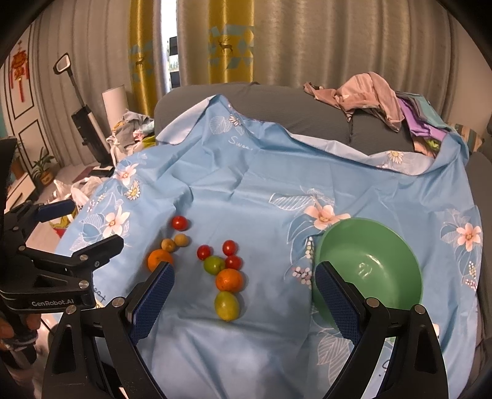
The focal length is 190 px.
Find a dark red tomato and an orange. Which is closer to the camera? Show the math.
Dark red tomato: pixel (204, 251), depth ≈ 31.7 cm
Orange: pixel (229, 280), depth ≈ 26.1 cm
Compare the depths: 26.1 < 31.7
Answer: orange
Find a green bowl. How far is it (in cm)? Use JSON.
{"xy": [366, 252], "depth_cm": 30.7}
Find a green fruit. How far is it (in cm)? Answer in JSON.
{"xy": [226, 304], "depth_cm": 23.8}
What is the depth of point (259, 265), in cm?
31.8
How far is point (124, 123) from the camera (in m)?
0.632
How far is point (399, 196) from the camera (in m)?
0.438
